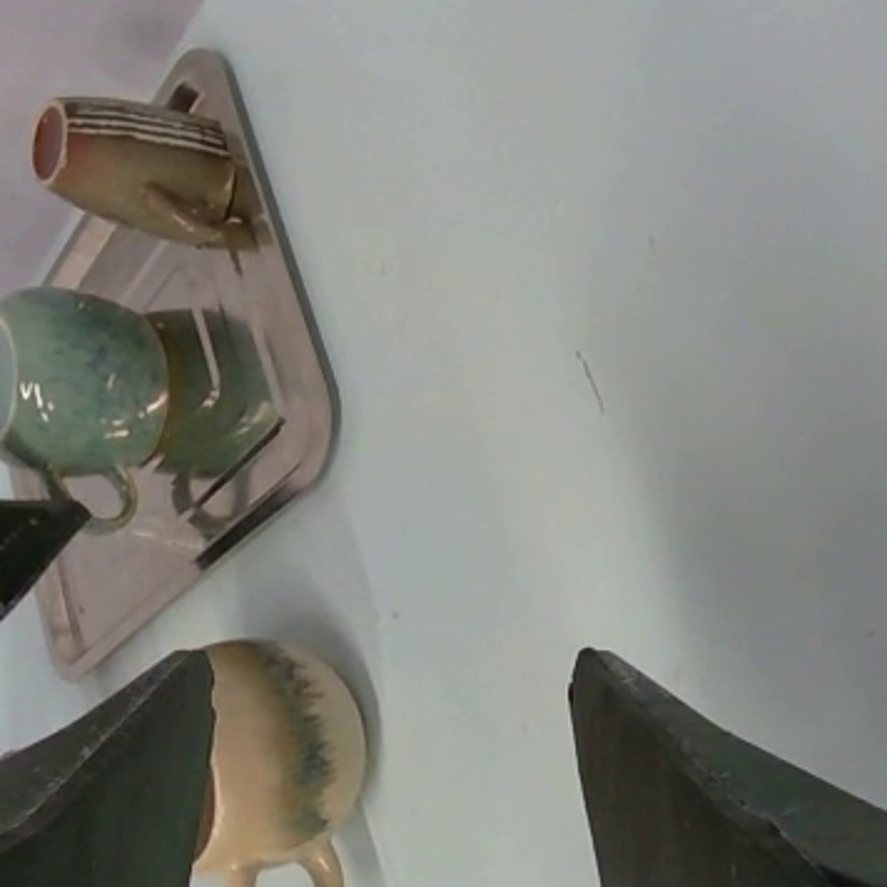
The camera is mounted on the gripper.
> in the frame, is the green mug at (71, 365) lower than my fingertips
No.
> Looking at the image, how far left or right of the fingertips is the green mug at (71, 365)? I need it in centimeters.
17.4 cm to the left, roughly.
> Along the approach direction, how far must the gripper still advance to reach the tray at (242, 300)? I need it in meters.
Roughly 0.341 m.
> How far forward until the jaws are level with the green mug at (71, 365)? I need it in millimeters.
It's 324 mm.
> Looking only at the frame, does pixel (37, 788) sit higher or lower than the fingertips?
In the frame, pixel (37, 788) appears lower than the fingertips.
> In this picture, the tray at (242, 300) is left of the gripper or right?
Left, that's it.
